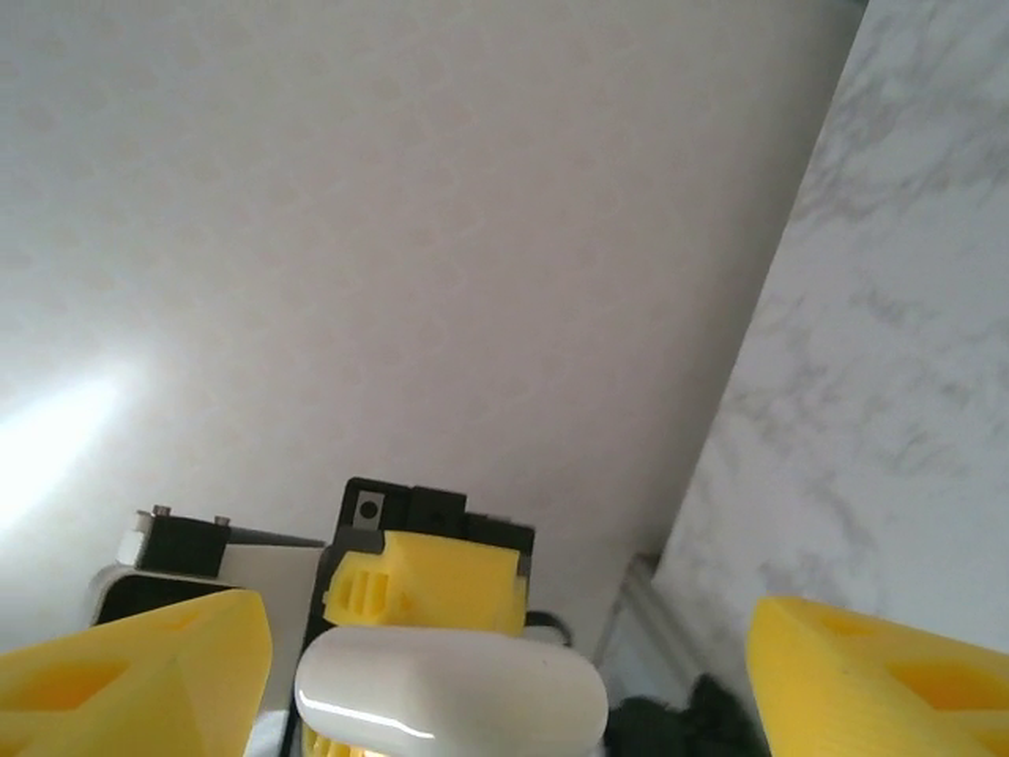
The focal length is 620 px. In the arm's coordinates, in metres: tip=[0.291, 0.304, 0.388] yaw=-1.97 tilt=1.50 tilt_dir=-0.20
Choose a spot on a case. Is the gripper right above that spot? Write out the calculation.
Case: at (450, 693)
Spot straight below the gripper: right of the image
Offset right in the image ≈ -0.020 m
Offset up in the image ≈ -0.004 m
Image right, in the arm's axes = (cos(yaw), sin(yaw)) = (cos(-1.97), sin(-1.97)) = (-0.389, -0.921)
Image up, in the arm's axes = (-sin(yaw), cos(yaw)) = (0.921, -0.389)
Move = offset right × image right + offset up × image up = -0.020 × (-0.389, -0.921) + (-0.004) × (0.921, -0.389) = (0.004, 0.020) m
New position = tip + move = (0.291, 0.304) + (0.004, 0.020) = (0.295, 0.324) m
Length of the move = √(0.004² + 0.020²) = 0.02040 m
Lined up (within 0.02 m)? 0.02040 ≥ 0.02, so no
